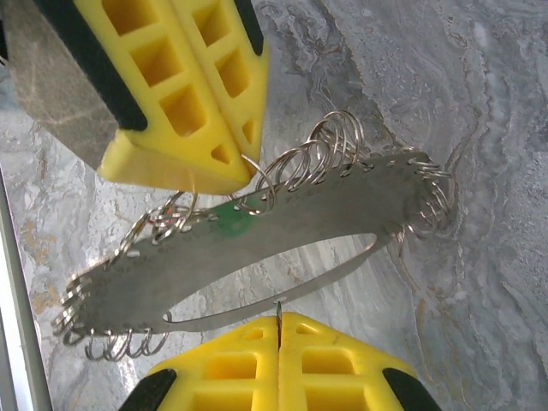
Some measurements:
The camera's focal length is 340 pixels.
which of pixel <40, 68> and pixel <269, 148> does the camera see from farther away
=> pixel <269, 148>
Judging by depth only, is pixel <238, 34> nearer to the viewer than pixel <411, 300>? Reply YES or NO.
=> YES
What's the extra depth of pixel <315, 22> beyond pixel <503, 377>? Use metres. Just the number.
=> 0.122
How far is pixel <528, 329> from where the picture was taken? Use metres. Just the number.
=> 0.222
